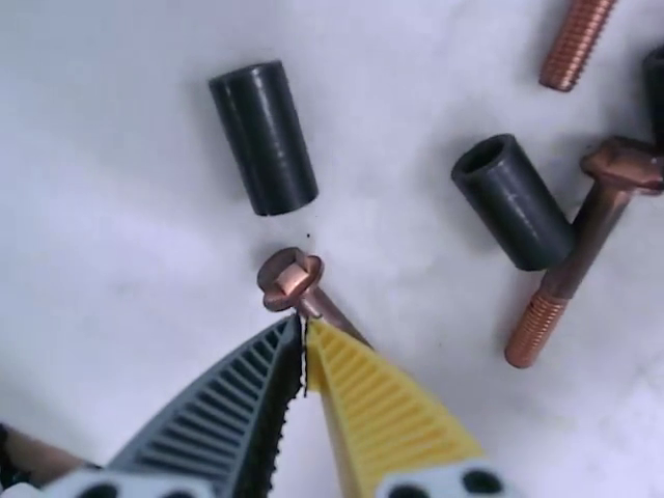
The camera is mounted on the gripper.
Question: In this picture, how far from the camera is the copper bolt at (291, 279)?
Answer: 12.9 cm.

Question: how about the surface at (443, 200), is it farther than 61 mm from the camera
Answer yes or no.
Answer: Yes.

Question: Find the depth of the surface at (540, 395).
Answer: 16.2 cm.

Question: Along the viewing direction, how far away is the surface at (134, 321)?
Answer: 15.1 cm.

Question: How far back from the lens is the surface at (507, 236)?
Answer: 12.3 cm.

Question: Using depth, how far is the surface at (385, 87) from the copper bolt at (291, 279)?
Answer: 5.7 cm.

